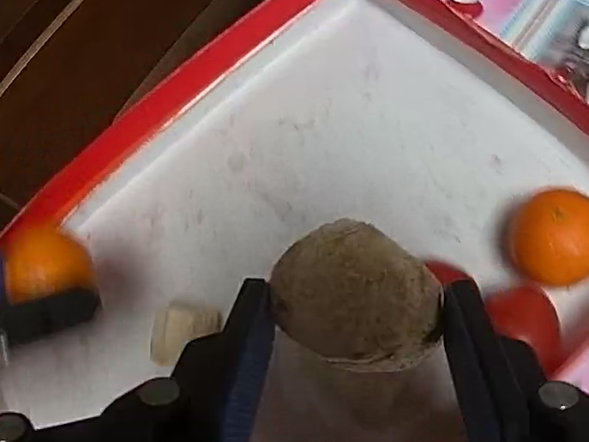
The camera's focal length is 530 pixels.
Prompt: The tray at <353, 95> from the brown rough fruit at <349, 293>, distance?
Response: Around 14.6 cm

Prompt: Give me the range from the camera to the tray.
Response: Around 24.1 cm

Prompt: Tell me the width of the brown rough fruit at <349, 293> in the real world.
Response: Around 3.8 cm

